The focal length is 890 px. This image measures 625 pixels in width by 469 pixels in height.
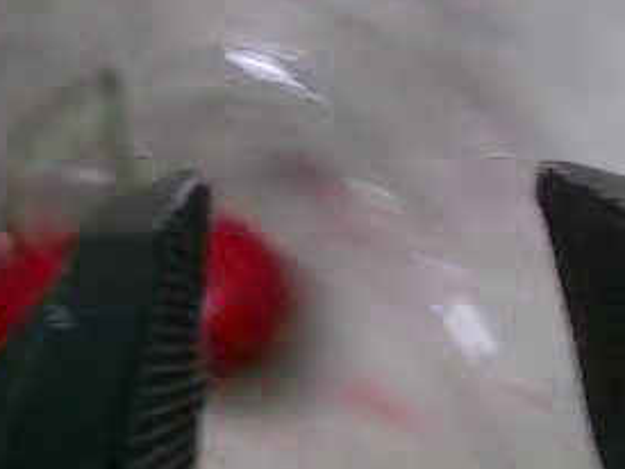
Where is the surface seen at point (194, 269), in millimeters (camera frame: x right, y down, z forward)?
(-12, 3, 93)

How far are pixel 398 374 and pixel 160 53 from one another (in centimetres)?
7.8

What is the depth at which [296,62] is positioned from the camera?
175mm

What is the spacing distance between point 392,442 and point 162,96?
80mm

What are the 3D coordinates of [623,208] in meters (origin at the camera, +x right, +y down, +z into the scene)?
(0.028, -0.002, 0.080)

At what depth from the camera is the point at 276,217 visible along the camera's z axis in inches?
6.90

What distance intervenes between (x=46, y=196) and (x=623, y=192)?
0.119 m

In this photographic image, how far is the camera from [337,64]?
17.5 centimetres

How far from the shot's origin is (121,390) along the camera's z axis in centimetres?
6.4

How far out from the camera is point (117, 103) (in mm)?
173

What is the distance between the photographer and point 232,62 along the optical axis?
6.86 inches

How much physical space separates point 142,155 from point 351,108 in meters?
0.042

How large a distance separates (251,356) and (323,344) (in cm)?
1.4

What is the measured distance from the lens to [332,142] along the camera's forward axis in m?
0.175

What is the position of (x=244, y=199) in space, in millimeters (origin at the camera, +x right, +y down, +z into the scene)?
(-14, -7, 175)

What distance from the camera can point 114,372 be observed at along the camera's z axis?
6.5 cm

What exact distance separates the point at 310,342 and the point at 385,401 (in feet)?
0.060

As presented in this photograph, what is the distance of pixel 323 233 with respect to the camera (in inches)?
6.92
